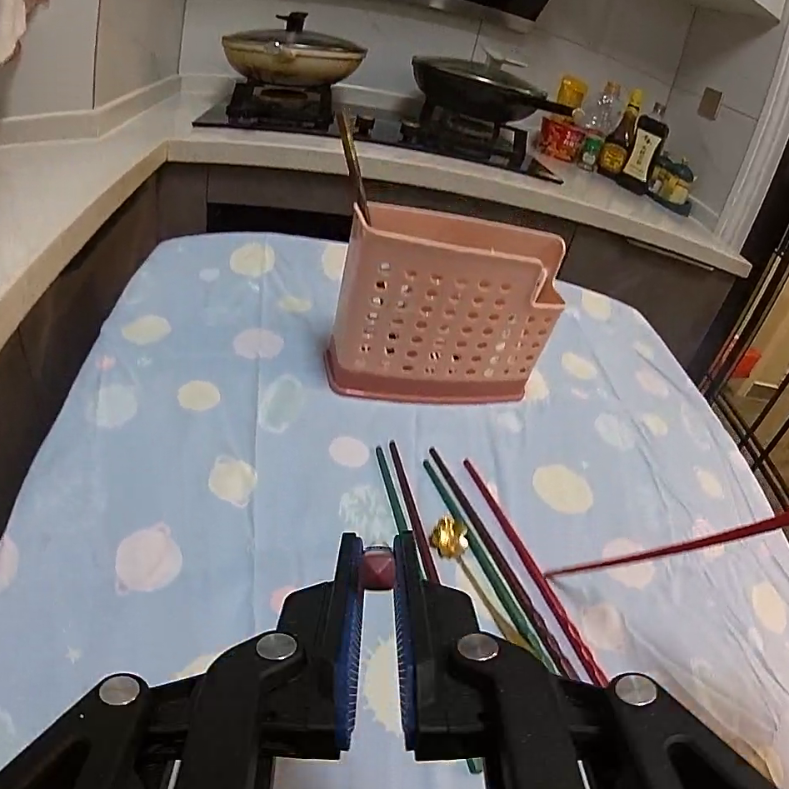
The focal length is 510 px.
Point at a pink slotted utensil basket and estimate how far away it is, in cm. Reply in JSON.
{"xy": [451, 307], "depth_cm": 37.6}
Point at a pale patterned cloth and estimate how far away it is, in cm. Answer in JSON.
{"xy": [202, 471], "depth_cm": 33.3}
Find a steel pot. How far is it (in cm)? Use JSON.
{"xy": [285, 58], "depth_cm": 81.3}
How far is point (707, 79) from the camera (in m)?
1.016
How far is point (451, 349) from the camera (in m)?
0.406
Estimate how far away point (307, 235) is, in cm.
90.9
